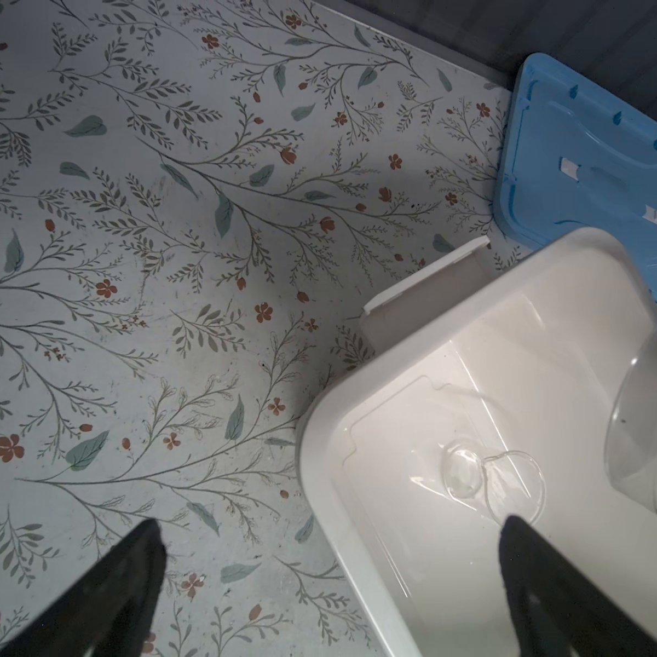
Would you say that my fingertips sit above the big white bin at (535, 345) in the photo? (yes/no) no
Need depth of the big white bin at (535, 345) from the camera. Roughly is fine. 31 cm
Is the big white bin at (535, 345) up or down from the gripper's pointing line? down
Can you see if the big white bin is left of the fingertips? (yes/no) no
